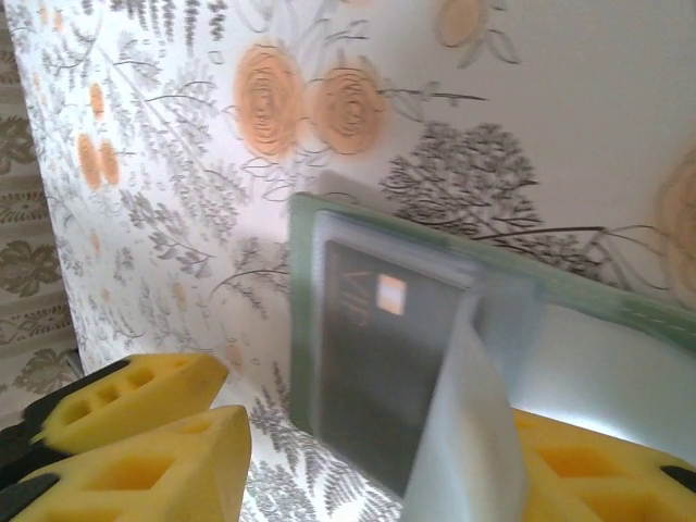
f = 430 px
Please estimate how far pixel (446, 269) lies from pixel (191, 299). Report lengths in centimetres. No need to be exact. 18 centimeters
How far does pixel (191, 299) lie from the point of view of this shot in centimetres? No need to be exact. 24 centimeters
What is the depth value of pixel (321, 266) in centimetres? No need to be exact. 14 centimeters
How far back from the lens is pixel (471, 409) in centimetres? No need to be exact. 9 centimeters
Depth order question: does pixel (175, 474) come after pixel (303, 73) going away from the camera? no
